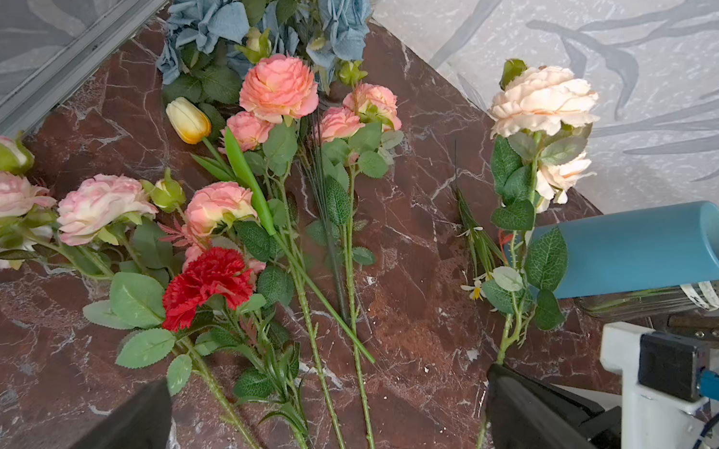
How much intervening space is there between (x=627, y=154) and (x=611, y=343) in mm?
489

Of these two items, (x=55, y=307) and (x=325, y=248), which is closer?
(x=55, y=307)

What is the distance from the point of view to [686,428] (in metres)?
0.22

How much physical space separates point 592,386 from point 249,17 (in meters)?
0.69

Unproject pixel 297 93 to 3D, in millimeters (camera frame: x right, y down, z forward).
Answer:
(-57, -111, 285)

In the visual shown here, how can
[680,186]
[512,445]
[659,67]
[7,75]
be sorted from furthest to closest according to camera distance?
[680,186]
[659,67]
[7,75]
[512,445]

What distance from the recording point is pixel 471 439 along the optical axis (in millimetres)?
422

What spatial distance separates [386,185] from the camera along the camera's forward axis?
0.45 metres

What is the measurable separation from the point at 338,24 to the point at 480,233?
1.063 ft

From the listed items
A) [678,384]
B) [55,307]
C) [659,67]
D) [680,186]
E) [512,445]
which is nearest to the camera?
[512,445]

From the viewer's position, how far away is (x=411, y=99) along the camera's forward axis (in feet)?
1.68

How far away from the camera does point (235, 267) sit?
25.0cm

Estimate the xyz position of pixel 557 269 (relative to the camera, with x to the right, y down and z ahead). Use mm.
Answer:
(186, 40, 328)

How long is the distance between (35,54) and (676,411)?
0.62 m

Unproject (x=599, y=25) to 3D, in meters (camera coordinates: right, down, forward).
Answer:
(0.318, -0.251, 0.458)

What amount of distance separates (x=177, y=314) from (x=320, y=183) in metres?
0.20

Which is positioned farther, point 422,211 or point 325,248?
point 422,211

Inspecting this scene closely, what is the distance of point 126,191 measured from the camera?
25.4 centimetres

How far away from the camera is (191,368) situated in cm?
26.7

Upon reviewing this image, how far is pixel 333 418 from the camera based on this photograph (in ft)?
1.13

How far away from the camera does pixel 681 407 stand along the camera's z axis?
0.714 feet

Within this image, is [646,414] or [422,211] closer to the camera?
[646,414]

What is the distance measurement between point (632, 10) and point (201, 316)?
1.968 ft
